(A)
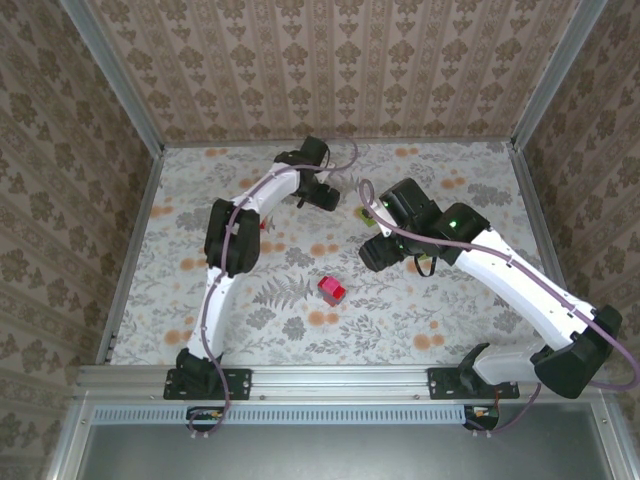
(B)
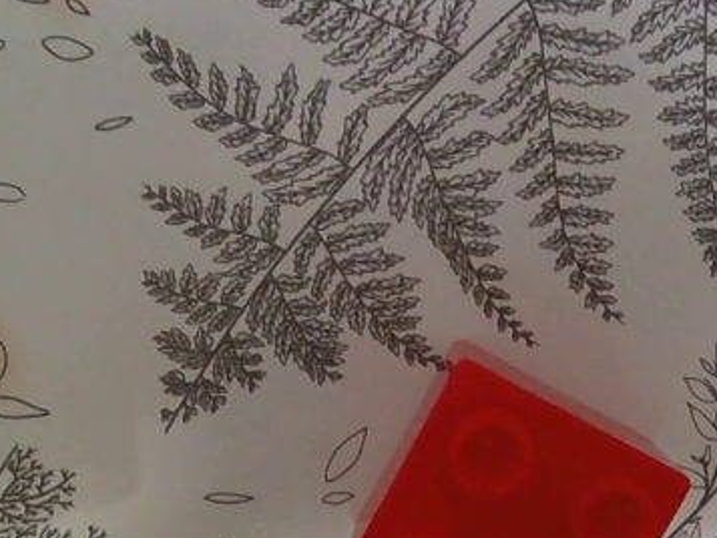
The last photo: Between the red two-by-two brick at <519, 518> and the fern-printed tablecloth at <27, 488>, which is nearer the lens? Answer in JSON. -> {"estimate": "red two-by-two brick"}
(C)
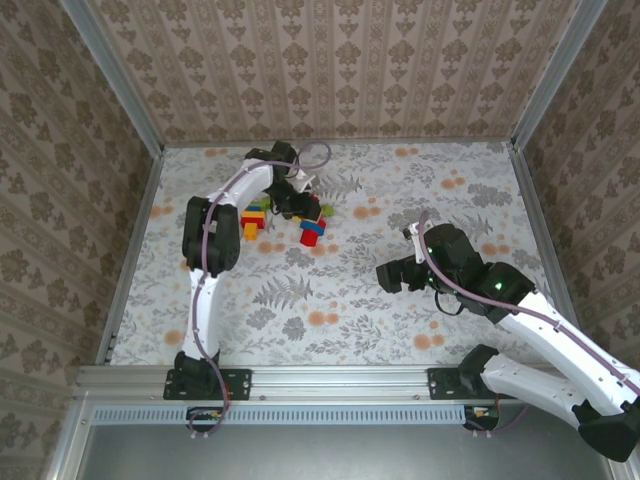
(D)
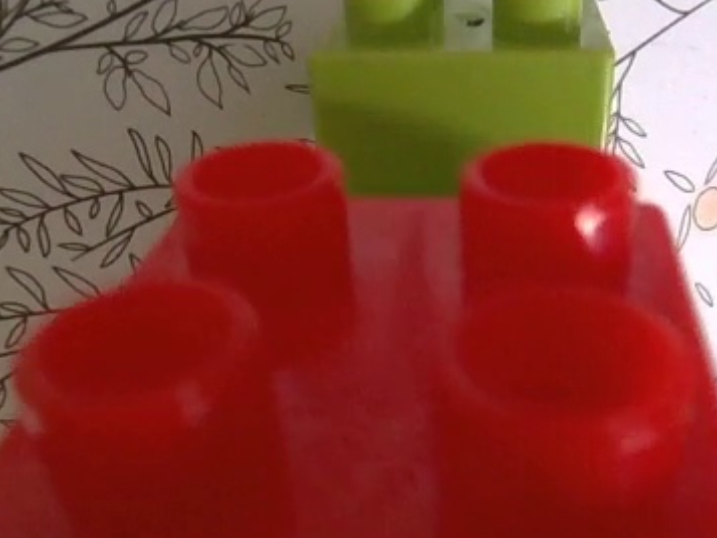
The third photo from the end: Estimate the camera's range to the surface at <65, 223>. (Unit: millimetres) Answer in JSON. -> {"estimate_mm": 115}
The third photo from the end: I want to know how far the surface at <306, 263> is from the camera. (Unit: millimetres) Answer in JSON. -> {"estimate_mm": 111}
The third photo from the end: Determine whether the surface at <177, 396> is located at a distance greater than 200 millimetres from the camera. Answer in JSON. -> {"estimate": false}
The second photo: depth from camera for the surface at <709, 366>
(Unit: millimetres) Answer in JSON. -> {"estimate_mm": 105}
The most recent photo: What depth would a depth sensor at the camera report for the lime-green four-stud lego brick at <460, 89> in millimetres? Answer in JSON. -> {"estimate_mm": 88}
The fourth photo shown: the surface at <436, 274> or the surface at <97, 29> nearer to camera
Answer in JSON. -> {"estimate": "surface at <436, 274>"}
